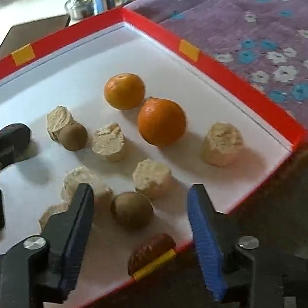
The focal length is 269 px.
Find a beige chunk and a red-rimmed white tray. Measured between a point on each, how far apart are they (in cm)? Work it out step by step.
Beige chunk: at (152, 177), depth ≈ 16.8 cm
Red-rimmed white tray: at (243, 85), depth ≈ 20.4 cm
Offset across the image ≈ 10.1 cm
Depth offset = 20.4 − 16.8 = 3.6 cm
Total distance = √(offset across the image² + depth offset²) = √(10.1² + 3.6²) = 10.7 cm
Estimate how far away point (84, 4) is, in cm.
182.0
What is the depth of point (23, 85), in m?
0.272
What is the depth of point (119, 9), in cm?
31.4
